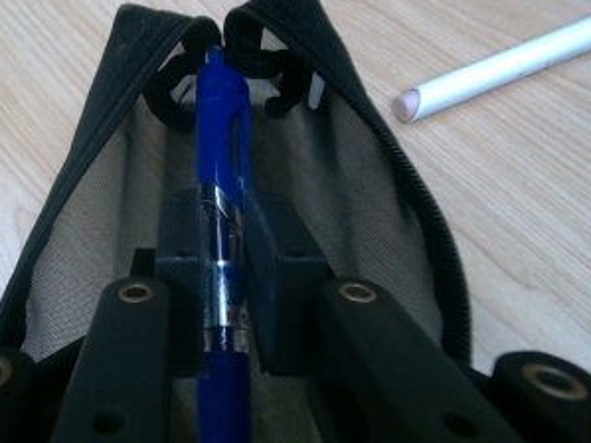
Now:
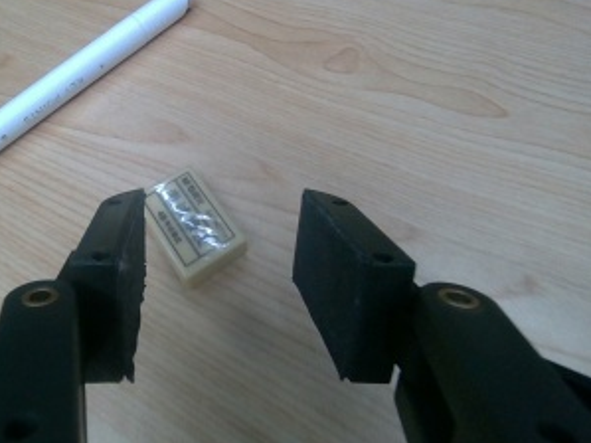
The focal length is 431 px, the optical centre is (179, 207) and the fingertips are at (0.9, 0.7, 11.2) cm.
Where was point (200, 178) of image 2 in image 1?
out of view
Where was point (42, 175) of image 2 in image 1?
[543, 121]
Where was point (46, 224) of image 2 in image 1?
[550, 169]
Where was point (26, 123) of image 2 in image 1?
[539, 66]
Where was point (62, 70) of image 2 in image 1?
[581, 26]
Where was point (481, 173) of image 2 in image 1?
out of view
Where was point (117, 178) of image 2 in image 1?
out of view
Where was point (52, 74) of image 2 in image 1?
[570, 27]
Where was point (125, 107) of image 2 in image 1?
out of view
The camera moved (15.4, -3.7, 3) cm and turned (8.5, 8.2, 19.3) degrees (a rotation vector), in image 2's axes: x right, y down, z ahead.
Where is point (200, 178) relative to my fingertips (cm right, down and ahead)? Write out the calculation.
Same point in image 1: out of view, so can't triangulate
Depth ≈ 13.7 cm
Right of the camera = (x - centre x) * depth / focal length = (200 - 179) * 13.7 / 431 = 0.7 cm
Down from the camera = (y - centre y) * depth / focal length = (178 - 207) * 13.7 / 431 = -0.9 cm
Offset = (right, down, depth) - fingertips = (0.7, -0.9, 13.7) - (0.9, 0.7, 11.2) = (-0.2, -1.6, 2.5) cm
Would closing now pinch that exact spot? no
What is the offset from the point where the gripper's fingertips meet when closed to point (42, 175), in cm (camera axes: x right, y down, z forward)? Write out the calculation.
Same point in image 1: (543, 121)
Lens distortion: small
Without the rotation = (543, 121) rotated by (-8.5, -8.2, -19.3) degrees = (408, 99)
Parallax in x = 408 - 42 = 366 px
Pixels from centre = 408 - 179 = 229 px
Depth = (focal length * move right - pixels from centre * move ahead) / parallax = (431 * 15.4 - 229 * 3) / 366 = (6637.4 - 687) / 366 = 5950.4 / 366 = 16.3 cm
Right of the camera = (x - centre x) * depth / focal length = (42 - 179) * 16.3 / 431 = -5.2 cm
Down from the camera = (y - centre y) * depth / focal length = (175 - 207) * 16.3 / 431 = -1.2 cm
Offset = (right, down, depth) - fingertips = (-5.2, -1.2, 16.3) - (0.9, 0.7, 11.2) = (-6.1, -1.9, 5.1) cm
Would closing now pinch that exact spot? no
